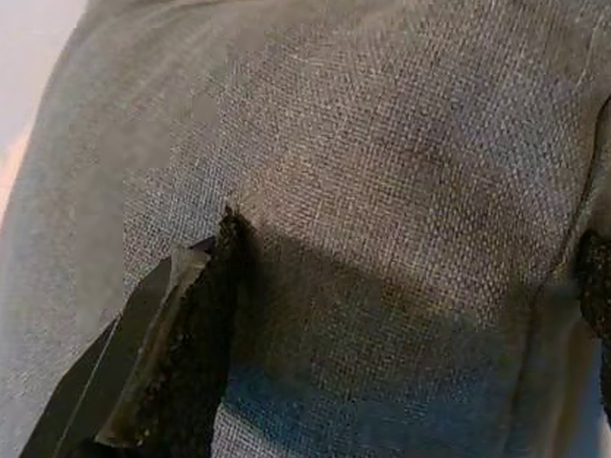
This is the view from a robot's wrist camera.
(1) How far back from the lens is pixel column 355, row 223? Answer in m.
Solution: It's about 0.098 m away.
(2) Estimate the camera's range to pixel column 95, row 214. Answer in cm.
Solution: Depth: 14.9 cm.
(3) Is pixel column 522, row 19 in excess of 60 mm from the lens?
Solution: Yes.
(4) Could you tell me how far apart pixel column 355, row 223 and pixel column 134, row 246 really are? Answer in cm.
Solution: Best guess: 6.1 cm.
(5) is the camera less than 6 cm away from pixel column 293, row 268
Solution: No.
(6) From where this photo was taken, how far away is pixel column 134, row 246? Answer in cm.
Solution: About 13.7 cm from the camera.
